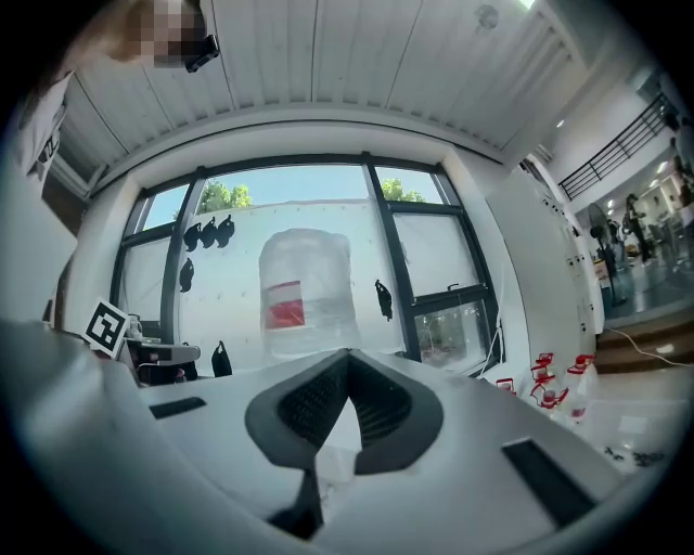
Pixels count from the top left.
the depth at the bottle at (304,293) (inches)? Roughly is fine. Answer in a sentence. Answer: In this image, the depth of the bottle at (304,293) is roughly 14 inches.
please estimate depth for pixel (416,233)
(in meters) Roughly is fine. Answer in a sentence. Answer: Pixel (416,233) appears at a camera distance of 1.34 meters.
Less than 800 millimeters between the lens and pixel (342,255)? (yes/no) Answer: Yes
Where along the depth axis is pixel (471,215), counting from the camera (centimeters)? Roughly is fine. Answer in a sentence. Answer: From where the picture was taken, pixel (471,215) is about 136 centimeters away.
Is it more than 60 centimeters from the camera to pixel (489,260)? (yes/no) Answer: Yes
